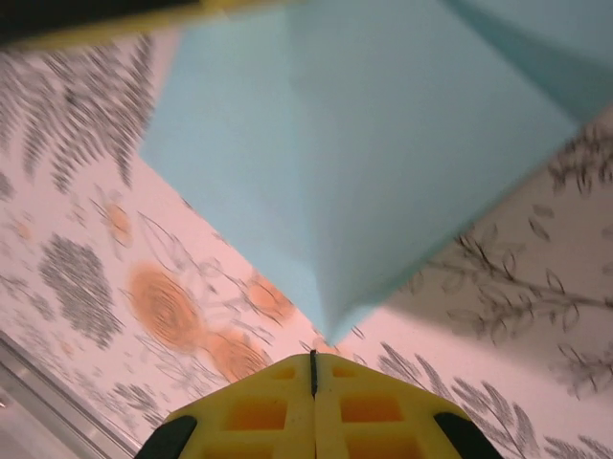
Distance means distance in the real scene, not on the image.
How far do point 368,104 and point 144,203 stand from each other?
0.093 meters

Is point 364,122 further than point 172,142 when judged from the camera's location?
No

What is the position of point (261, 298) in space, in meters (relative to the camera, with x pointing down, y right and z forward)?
(0.024, -0.017, 0.130)

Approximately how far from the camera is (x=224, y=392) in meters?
0.070

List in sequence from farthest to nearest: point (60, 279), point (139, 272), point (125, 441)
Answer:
point (125, 441) > point (60, 279) > point (139, 272)

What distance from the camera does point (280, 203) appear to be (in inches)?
4.45

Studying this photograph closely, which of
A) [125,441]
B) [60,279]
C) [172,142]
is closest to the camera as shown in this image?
[172,142]

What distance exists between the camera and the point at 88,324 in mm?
193

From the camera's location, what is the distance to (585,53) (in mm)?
70

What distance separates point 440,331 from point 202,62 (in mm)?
102

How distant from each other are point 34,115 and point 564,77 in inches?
7.19

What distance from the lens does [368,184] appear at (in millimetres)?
98

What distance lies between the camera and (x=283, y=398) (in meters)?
0.070

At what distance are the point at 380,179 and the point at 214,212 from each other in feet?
0.194

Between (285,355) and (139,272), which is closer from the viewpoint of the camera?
(285,355)

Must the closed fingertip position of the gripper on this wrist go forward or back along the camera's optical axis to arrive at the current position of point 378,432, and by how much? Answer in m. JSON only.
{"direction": "back", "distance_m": 0.035}

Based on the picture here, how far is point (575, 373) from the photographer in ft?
0.299

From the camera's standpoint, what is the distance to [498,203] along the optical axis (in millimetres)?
86

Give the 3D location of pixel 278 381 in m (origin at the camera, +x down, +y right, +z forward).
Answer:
(0.031, -0.006, 0.075)

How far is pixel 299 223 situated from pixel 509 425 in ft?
0.271

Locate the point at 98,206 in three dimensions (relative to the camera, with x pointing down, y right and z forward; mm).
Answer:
(-10, -88, 154)

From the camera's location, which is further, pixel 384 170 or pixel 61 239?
pixel 61 239

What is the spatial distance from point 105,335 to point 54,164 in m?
0.087

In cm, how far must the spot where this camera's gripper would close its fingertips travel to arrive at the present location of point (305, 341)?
3.5

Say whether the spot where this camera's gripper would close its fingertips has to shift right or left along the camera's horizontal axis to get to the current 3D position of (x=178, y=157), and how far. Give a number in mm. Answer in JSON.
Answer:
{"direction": "left", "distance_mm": 45}

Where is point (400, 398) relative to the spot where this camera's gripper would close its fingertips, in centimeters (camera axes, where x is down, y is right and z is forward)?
(-0.4, 1.6, -2.5)

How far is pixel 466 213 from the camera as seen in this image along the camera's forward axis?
9.0 centimetres
